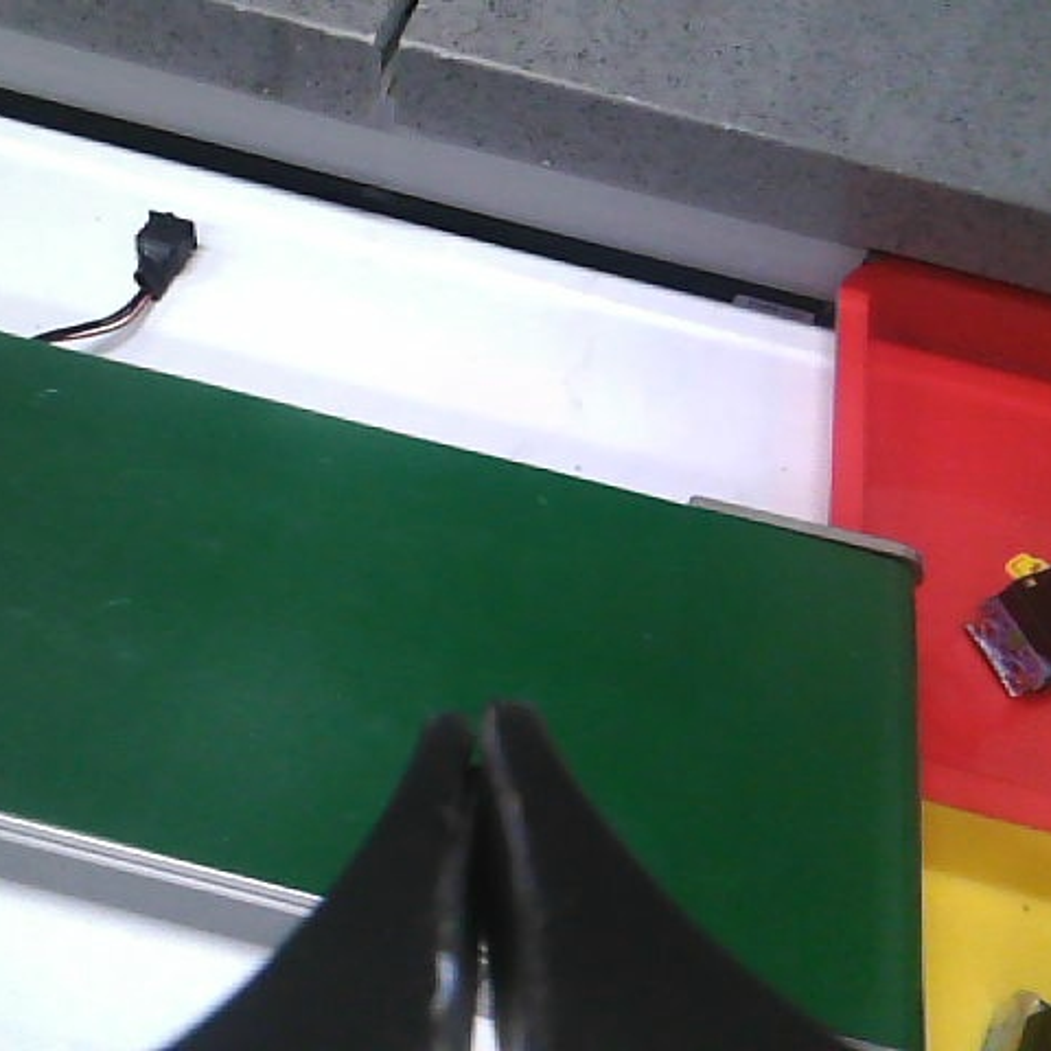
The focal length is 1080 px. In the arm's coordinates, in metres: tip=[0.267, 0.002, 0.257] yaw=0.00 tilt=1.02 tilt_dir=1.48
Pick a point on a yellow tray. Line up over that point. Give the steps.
Yellow tray: at (1034, 909)
Where the gripper would land: below the picture
Offset right in the picture ≈ 0.211 m
Offset up in the picture ≈ 0.063 m
Picture right, in the arm's axes = (cos(yaw), sin(yaw)) = (cos(0.00), sin(0.00)) = (1.000, 0.000)
Picture up, in the arm's axes = (-sin(yaw), cos(yaw)) = (0.000, 1.000)
Move = offset right × picture right + offset up × picture up = 0.211 × (1.000, 0.000) + 0.063 × (0.000, 1.000) = (0.211, 0.063) m
Goal = tip + move = (0.267, 0.002) + (0.211, 0.063) = (0.478, 0.065) m
Distance to move = √(0.211² + 0.063²) = 0.220 m
Already lined up (within 0.02 m)? 0.220 ≥ 0.02, so no
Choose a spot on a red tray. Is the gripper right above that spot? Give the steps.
Red tray: at (1006, 414)
Where the gripper would land: below the picture
Offset right in the picture ≈ 0.267 m
Offset up in the picture ≈ 0.278 m
Picture right, in the arm's axes = (cos(yaw), sin(yaw)) = (cos(0.00), sin(0.00)) = (1.000, 0.000)
Picture up, in the arm's axes = (-sin(yaw), cos(yaw)) = (0.000, 1.000)
Move = offset right × picture right + offset up × picture up = 0.267 × (1.000, 0.000) + 0.278 × (0.000, 1.000) = (0.267, 0.278) m
Goal = tip + move = (0.267, 0.002) + (0.267, 0.278) = (0.534, 0.280) m
Distance to move = √(0.267² + 0.278²) = 0.385 m
Lined up (within 0.02 m)? 0.385 ≥ 0.02, so no
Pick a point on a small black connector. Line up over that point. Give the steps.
Small black connector: at (167, 235)
Where the gripper would land: below the picture
Offset right in the picture ≈ -0.109 m
Offset up in the picture ≈ 0.335 m
Picture right, in the arm's axes = (cos(yaw), sin(yaw)) = (cos(0.00), sin(0.00)) = (1.000, 0.000)
Picture up, in the arm's axes = (-sin(yaw), cos(yaw)) = (0.000, 1.000)
Move = offset right × picture right + offset up × picture up = -0.109 × (1.000, 0.000) + 0.335 × (0.000, 1.000) = (-0.109, 0.335) m
Goal = tip + move = (0.267, 0.002) + (-0.109, 0.335) = (0.158, 0.337) m
Distance to move = √((-0.109)² + 0.335²) = 0.352 m
Already lined up (within 0.02 m)? 0.352 ≥ 0.02, so no
